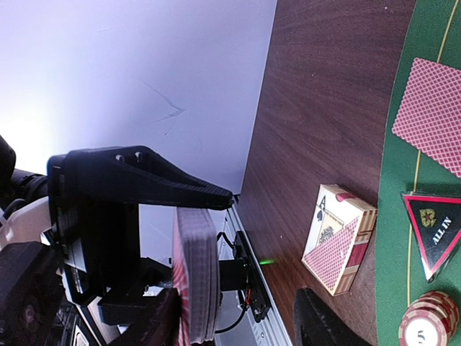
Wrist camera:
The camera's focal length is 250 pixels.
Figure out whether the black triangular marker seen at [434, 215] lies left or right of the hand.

right

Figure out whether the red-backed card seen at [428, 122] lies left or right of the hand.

right

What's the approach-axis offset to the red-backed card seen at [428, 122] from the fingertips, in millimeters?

71

